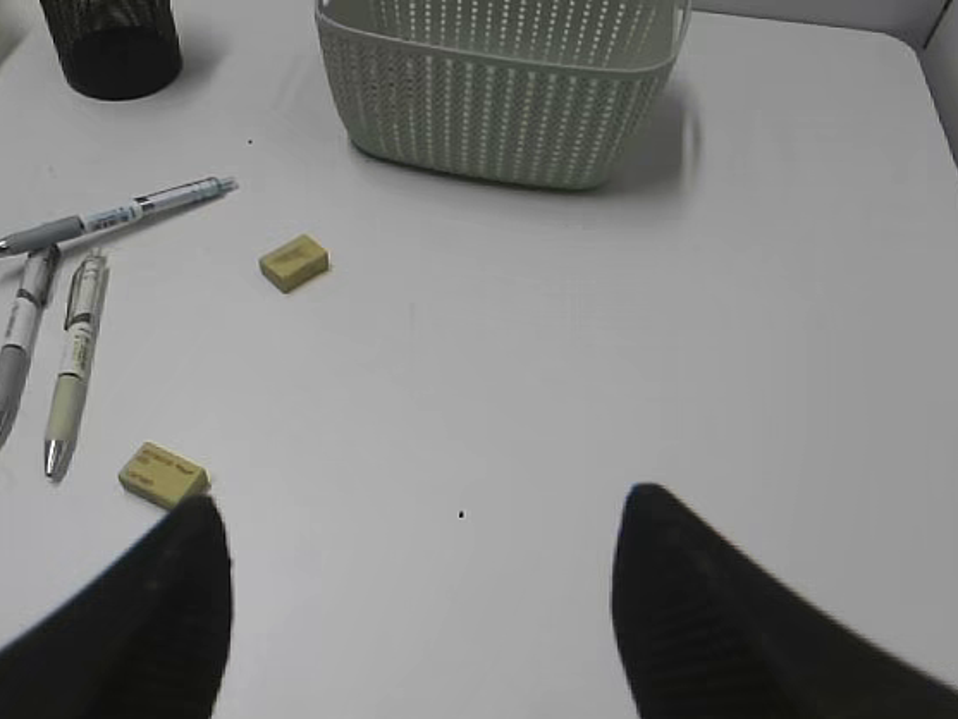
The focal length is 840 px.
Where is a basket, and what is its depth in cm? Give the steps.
Pixel: (501, 86)
Edges: (332, 95), (657, 95)
Size in pixels = 657 - 332 = 325 px
Physical size ≈ 18.4 cm
Distance = focal length · physical size / size in pixels = 840 · 18.4 / 325 = 47.6 cm
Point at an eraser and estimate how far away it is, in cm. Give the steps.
Pixel: (164, 472)
Edges: (153, 502), (176, 454)
Size in pixels = √((176 - 153)² + (502 - 454)²) = 53 px
Physical size ≈ 2.3 cm
Distance = focal length · physical size / size in pixels = 840 · 2.3 / 53 = 36.5 cm
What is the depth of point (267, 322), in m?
0.441
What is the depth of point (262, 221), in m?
0.488
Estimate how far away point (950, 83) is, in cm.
60.1
